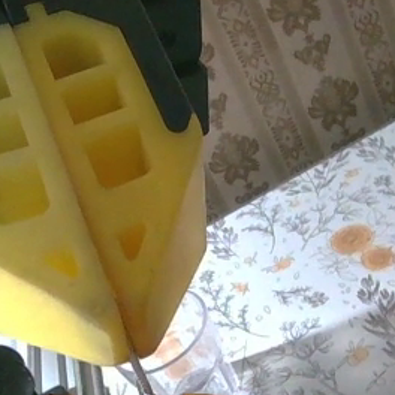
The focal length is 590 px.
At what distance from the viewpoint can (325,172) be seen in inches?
26.67

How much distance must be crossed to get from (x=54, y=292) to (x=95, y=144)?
2.8cm

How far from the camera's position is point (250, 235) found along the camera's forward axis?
0.642 meters

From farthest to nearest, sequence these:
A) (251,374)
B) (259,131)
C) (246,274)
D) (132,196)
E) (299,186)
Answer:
1. (259,131)
2. (299,186)
3. (246,274)
4. (251,374)
5. (132,196)

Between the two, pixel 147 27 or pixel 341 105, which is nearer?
pixel 147 27

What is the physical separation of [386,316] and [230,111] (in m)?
0.340

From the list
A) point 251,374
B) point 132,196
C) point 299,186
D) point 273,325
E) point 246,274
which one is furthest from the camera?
point 299,186

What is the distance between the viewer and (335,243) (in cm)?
57.6

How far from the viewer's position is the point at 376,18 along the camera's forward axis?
73.3cm

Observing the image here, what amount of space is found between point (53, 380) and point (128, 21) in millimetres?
540

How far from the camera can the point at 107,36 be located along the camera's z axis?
110 mm

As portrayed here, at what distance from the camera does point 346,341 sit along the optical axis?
0.477 metres

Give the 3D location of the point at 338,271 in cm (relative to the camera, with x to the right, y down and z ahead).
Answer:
(12.5, 6.6, 54.2)

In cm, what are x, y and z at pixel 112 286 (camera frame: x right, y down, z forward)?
(-1.3, 1.4, 9.1)

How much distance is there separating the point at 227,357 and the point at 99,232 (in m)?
0.442

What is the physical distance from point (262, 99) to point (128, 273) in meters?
0.664

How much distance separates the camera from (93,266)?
0.298 feet

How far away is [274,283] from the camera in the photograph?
565mm

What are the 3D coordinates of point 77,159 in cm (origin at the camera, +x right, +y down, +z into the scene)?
(-2.1, -0.7, 9.9)

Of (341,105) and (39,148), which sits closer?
(39,148)

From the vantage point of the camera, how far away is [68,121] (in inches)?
4.01

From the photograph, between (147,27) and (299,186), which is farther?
(299,186)
